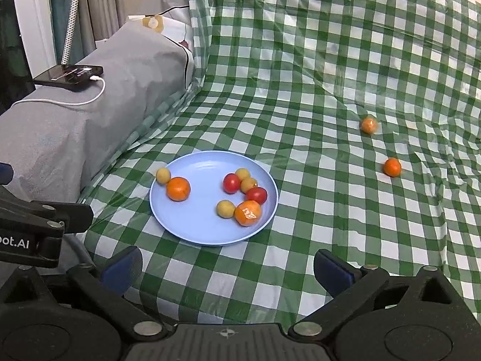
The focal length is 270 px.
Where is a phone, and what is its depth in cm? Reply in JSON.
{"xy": [68, 76], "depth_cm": 40.5}
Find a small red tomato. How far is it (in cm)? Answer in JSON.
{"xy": [257, 194], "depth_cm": 41.6}
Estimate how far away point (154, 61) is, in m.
0.542
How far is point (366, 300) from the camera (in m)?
0.067
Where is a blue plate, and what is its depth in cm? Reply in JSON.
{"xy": [193, 220], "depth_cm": 40.2}
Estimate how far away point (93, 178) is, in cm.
43.6
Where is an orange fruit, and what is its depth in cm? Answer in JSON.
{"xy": [177, 187], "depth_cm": 41.4}
